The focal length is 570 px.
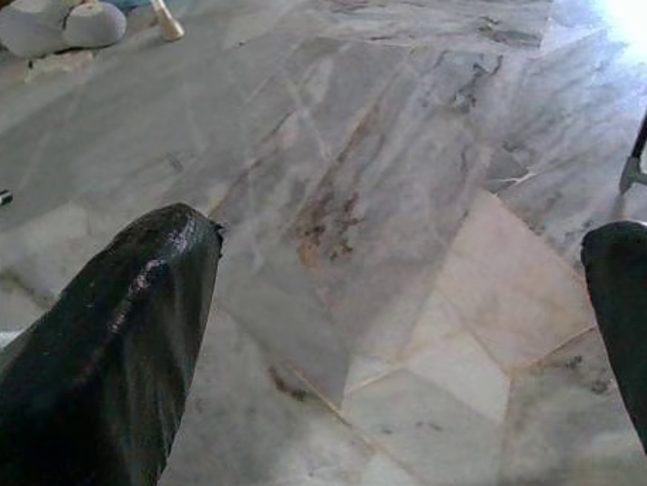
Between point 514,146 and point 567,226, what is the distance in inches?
9.11

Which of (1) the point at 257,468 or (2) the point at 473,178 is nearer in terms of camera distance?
(1) the point at 257,468

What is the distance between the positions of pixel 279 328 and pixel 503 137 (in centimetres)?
60.7

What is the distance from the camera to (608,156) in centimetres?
107.8

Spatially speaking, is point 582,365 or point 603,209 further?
point 603,209

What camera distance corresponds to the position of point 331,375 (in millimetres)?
895

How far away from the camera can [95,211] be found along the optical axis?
1227mm

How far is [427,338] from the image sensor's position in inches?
35.54

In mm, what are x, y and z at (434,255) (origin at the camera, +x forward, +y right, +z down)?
(1000, 195, 21)

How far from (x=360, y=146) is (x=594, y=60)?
0.598m

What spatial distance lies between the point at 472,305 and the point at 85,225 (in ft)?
2.593

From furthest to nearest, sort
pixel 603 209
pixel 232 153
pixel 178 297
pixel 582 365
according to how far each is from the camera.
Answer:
1. pixel 232 153
2. pixel 603 209
3. pixel 582 365
4. pixel 178 297

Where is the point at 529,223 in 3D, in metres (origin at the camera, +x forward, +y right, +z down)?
(1.007, 0.370, -0.034)

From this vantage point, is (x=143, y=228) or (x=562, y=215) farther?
(x=562, y=215)

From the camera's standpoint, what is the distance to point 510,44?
136.6cm

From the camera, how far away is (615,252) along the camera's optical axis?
8.8cm

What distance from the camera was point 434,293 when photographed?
3.122ft

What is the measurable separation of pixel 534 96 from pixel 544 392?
2.280ft

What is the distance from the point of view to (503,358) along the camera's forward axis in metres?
0.859

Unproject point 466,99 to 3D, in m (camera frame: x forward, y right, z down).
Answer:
(1.259, 0.324, -0.324)

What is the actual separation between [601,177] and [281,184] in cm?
62.7

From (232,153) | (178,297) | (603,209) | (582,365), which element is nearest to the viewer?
(178,297)

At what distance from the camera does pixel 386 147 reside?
119.9 cm
